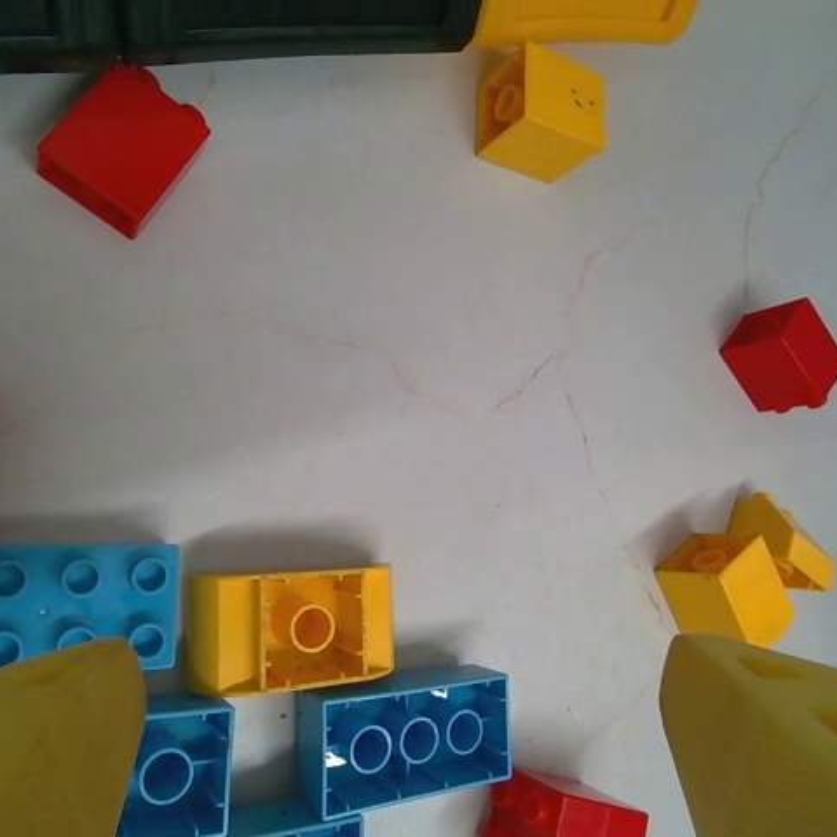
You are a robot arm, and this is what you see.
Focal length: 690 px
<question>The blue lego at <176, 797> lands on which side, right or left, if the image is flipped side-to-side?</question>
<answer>Right.</answer>
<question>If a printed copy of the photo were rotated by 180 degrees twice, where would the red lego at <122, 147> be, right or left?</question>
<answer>Left.</answer>
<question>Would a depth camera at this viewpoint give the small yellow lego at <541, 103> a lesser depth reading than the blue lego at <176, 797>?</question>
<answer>No.</answer>
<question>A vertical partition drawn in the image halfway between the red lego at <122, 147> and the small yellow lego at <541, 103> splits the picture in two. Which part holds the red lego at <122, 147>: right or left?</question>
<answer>Left.</answer>
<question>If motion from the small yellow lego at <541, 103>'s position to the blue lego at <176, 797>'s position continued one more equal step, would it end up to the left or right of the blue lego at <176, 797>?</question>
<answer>Left.</answer>
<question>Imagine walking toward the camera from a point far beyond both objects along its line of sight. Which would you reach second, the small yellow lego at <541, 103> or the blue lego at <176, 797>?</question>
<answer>The blue lego.</answer>
